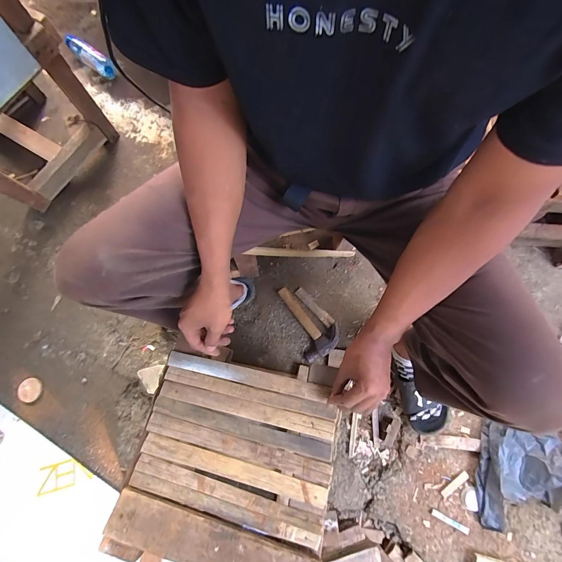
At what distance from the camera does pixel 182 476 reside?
18.64 inches

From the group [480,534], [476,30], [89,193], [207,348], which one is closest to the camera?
[476,30]

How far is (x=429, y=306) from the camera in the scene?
41.4 cm

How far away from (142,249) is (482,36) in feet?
1.296

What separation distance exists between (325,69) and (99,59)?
114.5 centimetres

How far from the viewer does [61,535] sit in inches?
28.65

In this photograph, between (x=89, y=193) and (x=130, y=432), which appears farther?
(x=89, y=193)

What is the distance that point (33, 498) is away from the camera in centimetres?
74.9

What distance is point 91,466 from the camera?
31.14 inches

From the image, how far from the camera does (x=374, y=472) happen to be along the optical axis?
793 millimetres

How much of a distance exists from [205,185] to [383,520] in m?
0.882

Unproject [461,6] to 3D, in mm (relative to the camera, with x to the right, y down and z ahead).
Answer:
(102, -155, 174)

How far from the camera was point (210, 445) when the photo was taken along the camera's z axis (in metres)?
0.496

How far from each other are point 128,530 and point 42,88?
4.215 feet

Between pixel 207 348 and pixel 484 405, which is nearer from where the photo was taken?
pixel 484 405

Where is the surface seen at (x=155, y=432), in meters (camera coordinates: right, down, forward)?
(-0.203, 0.247, 0.500)

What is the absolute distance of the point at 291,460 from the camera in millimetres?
489

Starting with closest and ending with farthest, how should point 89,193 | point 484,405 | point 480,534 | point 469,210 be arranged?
point 469,210 < point 484,405 < point 480,534 < point 89,193

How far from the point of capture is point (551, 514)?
744 millimetres

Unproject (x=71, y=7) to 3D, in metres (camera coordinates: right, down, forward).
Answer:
(-0.739, -0.966, 1.088)

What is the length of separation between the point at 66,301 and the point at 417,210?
0.938 metres

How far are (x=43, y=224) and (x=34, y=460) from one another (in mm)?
655

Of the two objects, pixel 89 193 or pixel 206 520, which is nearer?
pixel 206 520
